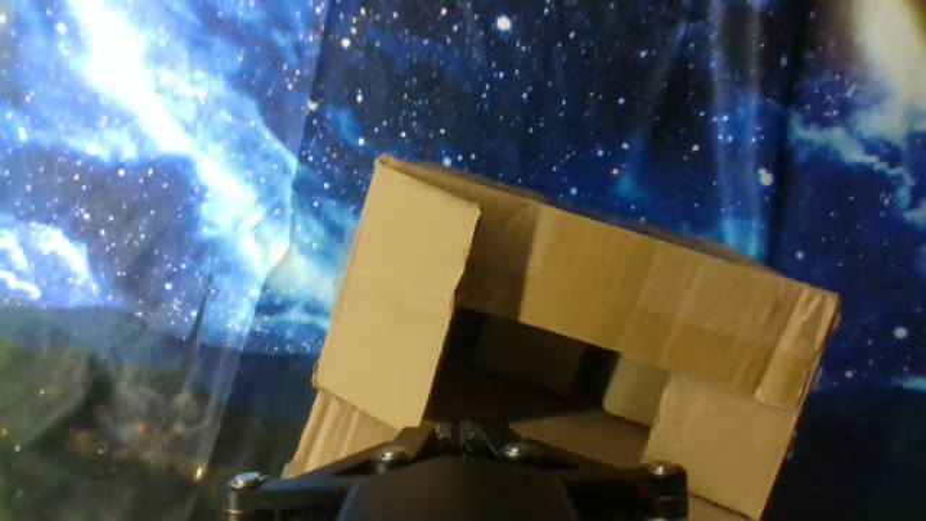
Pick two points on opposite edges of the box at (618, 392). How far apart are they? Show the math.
True span: about 20.9 cm
Endpoints: (332, 310), (788, 441)
Apparent span = sqrt((788 - 332)^2 + (441 - 310)^2) = 474 px
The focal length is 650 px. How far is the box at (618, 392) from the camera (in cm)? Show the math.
Depth = focal length * true span / apparent span = 650 * 20.9 / 474 = 28.7 cm
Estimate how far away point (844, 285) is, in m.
0.42
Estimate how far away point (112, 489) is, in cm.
44.5
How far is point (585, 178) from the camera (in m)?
0.41
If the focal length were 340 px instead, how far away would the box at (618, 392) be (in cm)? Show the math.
Depth = focal length * true span / apparent span = 340 * 20.9 / 474 = 15.0 cm
